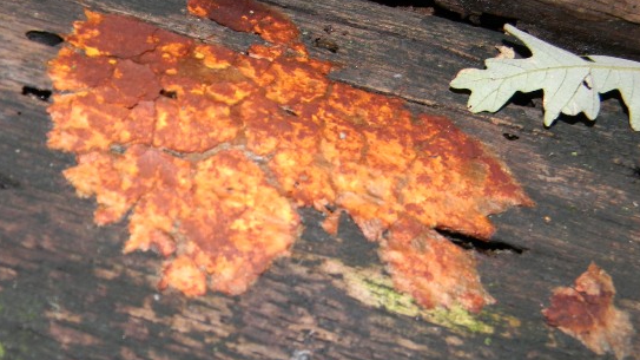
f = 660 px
Less than 3 inches from the camera: is that where the bright orange fungus patch at 264,154 is? Return a boolean. false
Given 17 inches, is pixel 472,119 nearer the camera than that? Return a boolean. true
Is the lobed leaf at 572,82 in front of the small brown leaf fragment at 592,314, as seen from the camera? Return a boolean. false
What's the spatial distance between pixel 408,358 and the lobed leaf at 572,82? Use inches. Reply in plain English. Taking depth into account, pixel 408,358 and the lobed leaf at 572,82 are 4.7 inches apart.
Tell me the distance from the viewpoint to pixel 408,358. Use inches. Reply in plain English. In camera coordinates, pixel 408,358 has a depth of 7.3 inches.
